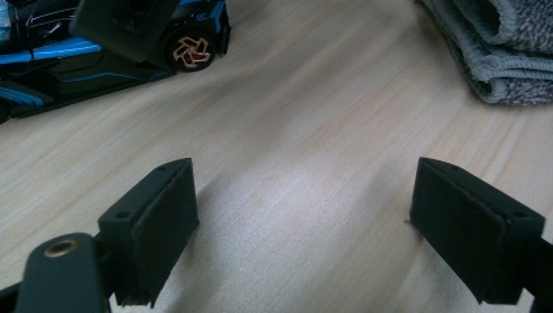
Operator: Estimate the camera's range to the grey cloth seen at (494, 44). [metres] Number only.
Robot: 0.116
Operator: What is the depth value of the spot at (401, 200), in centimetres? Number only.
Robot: 10.6
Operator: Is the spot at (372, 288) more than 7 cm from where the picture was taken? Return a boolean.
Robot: True
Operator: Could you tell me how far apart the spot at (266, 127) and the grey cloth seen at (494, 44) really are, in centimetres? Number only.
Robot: 10.0
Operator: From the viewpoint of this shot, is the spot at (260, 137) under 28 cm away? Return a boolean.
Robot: True
